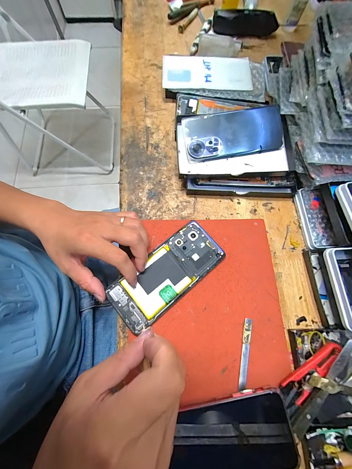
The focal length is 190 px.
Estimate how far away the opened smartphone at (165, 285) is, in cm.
26.6
